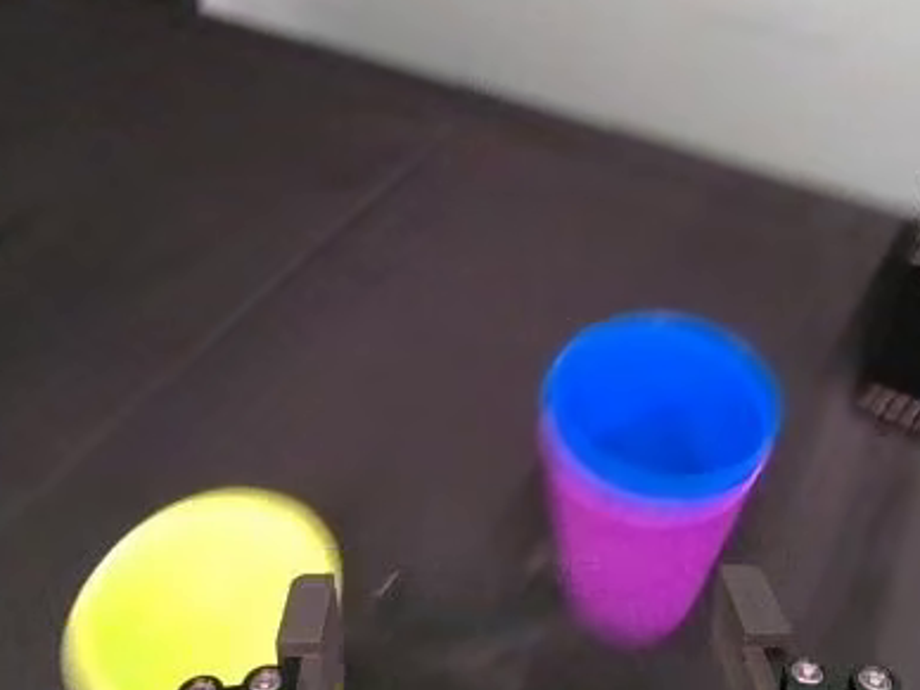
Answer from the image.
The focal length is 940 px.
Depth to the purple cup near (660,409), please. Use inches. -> I'd estimate 11.7 inches.
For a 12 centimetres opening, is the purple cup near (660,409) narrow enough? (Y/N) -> Y
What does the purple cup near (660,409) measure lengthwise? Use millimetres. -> Estimated 97 millimetres.
